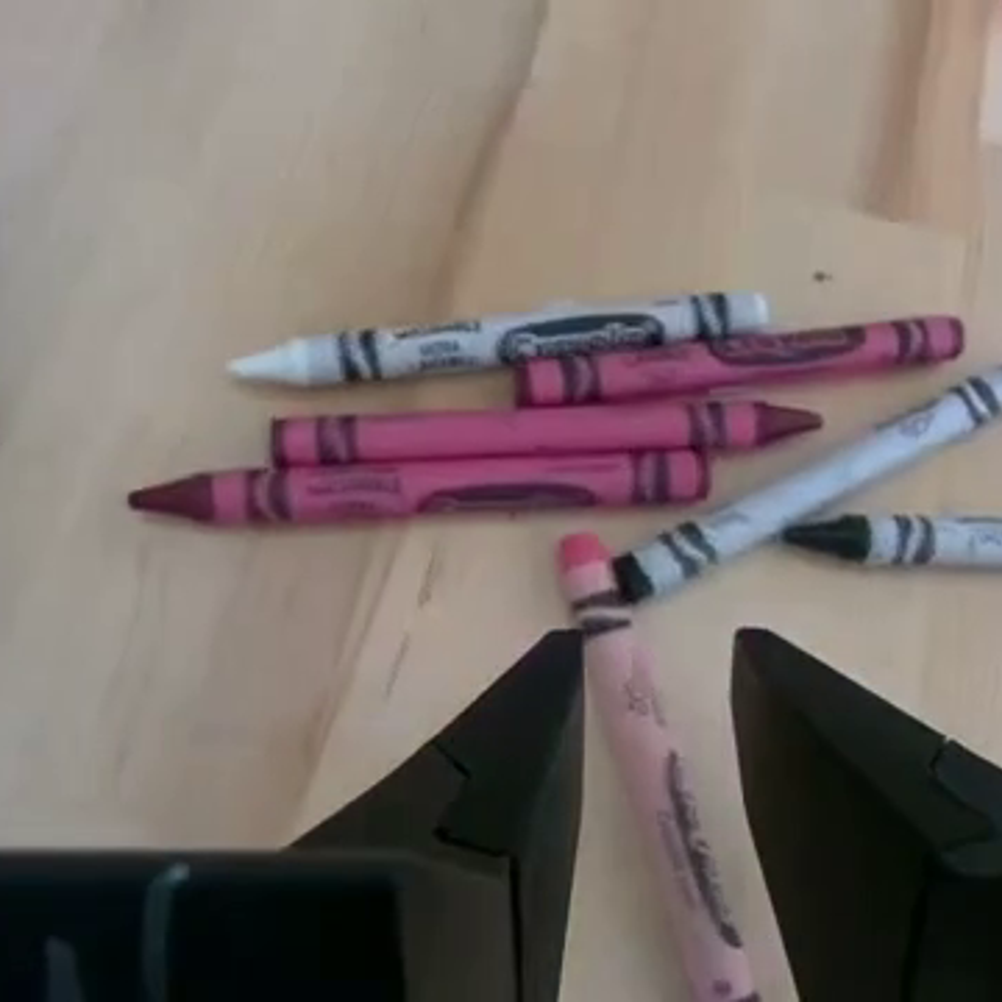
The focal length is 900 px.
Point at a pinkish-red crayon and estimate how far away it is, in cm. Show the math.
Position in the image: (750, 360)
Opposite edges: (515, 387), (960, 339)
Apparent size = √((960 − 515)² + (387 − 339)²) = 448 px
True size ≈ 8.1 cm
Distance = focal length × true size ÷ apparent size = 900 × 8.1 ÷ 448 = 16.3 cm
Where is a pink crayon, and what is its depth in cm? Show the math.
Position in the image: (622, 669)
Opposite edges: (621, 782), (684, 761)
Apparent size = √((684 − 621)² + (782 − 761)²) = 66 px
True size ≈ 1.0 cm
Distance = focal length × true size ÷ apparent size = 900 × 1.0 ÷ 66 = 13.6 cm
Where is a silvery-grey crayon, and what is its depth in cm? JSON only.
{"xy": [708, 541], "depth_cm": 14.5}
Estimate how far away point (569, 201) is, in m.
0.169
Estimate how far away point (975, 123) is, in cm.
18.6
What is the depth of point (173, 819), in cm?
12.9
